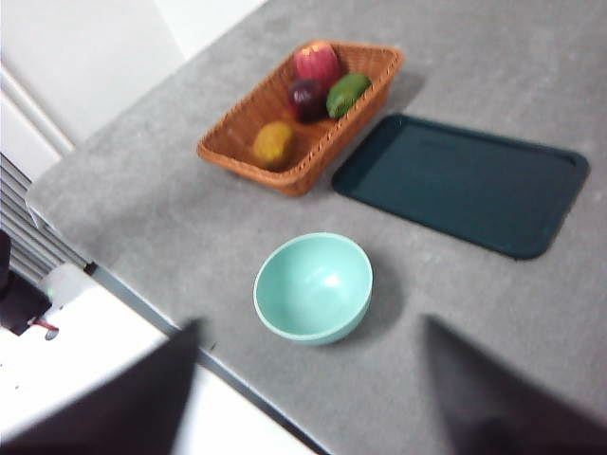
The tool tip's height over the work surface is 288 mm.
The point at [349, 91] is 58 mm above the work surface.
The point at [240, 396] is 0 mm above the work surface.
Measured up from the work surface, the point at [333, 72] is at 51 mm.
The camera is 398 mm above the work surface.
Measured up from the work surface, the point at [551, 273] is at 0 mm.
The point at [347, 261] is 28 mm above the work surface.
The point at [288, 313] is 21 mm above the work surface.
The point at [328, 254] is 35 mm above the work surface.
